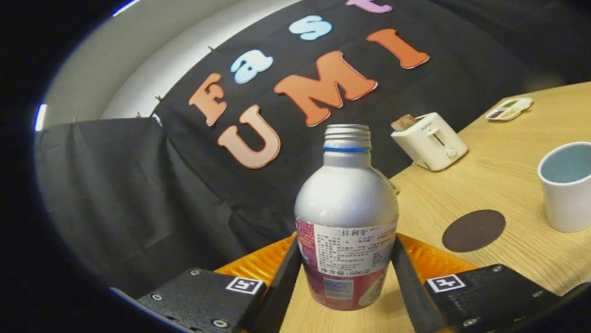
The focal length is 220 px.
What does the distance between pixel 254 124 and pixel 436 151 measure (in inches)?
31.02

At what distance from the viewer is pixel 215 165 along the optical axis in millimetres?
1130

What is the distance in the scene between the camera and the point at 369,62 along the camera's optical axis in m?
0.73

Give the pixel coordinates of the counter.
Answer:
[524,166]

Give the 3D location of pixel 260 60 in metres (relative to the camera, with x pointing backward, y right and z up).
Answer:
(-0.885, -0.187, 0.555)

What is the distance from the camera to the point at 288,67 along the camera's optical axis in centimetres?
85.3

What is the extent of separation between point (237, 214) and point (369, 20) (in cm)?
128.5

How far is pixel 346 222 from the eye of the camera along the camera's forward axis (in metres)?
0.10

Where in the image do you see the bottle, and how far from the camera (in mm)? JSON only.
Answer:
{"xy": [346, 220], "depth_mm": 101}

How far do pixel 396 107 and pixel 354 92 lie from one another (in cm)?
18.5

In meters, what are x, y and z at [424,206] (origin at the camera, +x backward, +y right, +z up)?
(-0.374, 0.257, -0.096)

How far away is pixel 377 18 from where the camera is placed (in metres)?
0.65

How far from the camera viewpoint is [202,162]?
1.16 metres

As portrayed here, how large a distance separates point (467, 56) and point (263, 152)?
1.04m

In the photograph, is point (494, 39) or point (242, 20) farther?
point (242, 20)

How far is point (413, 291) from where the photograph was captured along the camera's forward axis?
0.07 meters

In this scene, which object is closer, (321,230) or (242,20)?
(321,230)

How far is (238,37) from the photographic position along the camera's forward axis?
88.9 cm

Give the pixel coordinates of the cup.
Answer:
[574,185]

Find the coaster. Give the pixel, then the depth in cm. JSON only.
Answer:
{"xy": [473, 230], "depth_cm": 19.8}

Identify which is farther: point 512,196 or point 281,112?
point 281,112
